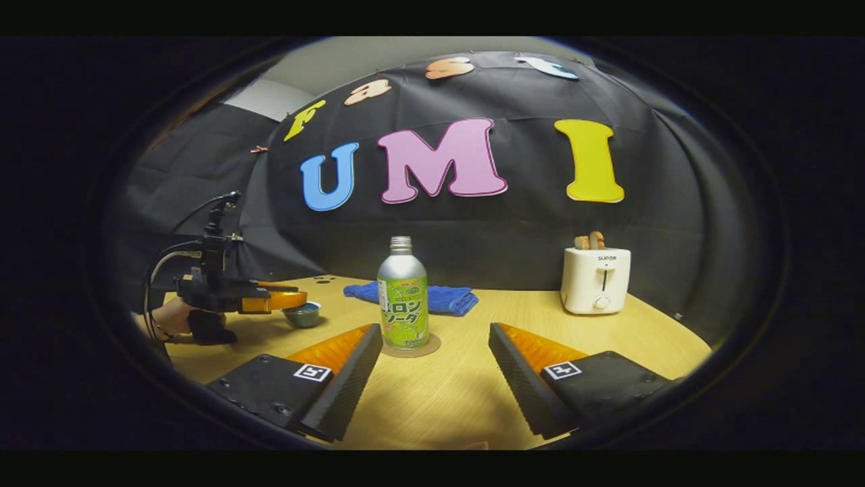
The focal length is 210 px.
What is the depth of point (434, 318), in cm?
36.3
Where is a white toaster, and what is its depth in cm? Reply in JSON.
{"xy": [597, 279], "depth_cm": 26.9}
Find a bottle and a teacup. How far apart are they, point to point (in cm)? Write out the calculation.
Bottle: at (403, 297), depth ≈ 23.4 cm
Teacup: at (302, 314), depth ≈ 27.0 cm
Difference across the image ≈ 18.7 cm
Depth difference = 27.0 − 23.4 = 3.6 cm
Distance = √(difference across the image² + depth difference²) = √(18.7² + 3.6²) = 19.0 cm
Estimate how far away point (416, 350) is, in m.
0.248
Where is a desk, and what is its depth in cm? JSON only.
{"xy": [445, 400], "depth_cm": 14.5}
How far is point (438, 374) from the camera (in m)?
0.192
